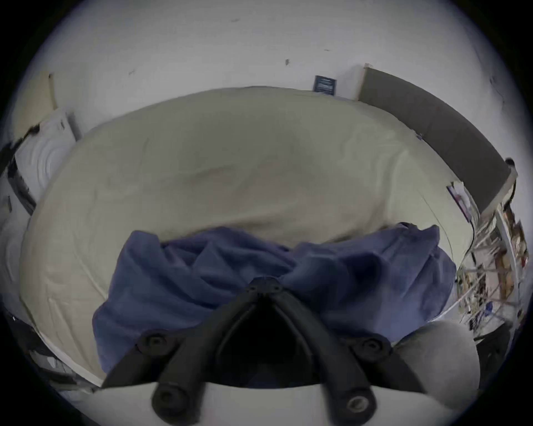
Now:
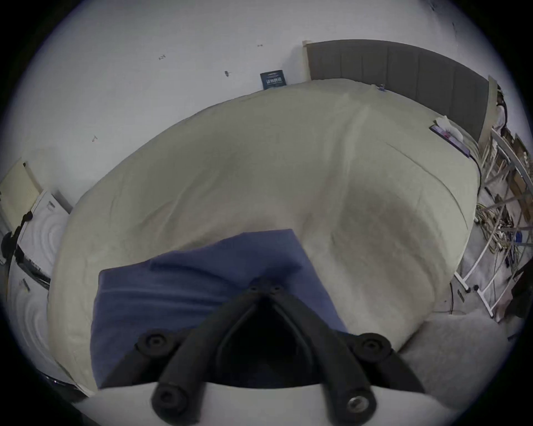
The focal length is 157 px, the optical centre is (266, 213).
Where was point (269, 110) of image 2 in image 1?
[329, 117]
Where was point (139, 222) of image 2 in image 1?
[194, 171]
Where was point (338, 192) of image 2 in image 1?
[385, 212]
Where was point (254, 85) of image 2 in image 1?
[306, 83]
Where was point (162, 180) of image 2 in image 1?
[223, 139]
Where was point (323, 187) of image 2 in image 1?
[376, 205]
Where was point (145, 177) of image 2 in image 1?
[196, 129]
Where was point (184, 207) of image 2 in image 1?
[259, 175]
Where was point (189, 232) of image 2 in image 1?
[267, 202]
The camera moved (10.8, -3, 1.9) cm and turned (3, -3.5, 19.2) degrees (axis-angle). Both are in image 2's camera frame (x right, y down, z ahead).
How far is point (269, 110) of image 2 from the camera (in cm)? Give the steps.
In image 1: (329, 117)
Lens distortion: too large to triangulate
Depth ~ 40.9 cm
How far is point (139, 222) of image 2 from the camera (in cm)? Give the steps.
In image 1: (194, 171)
Lens distortion: too large to triangulate
Depth ~ 21.5 cm
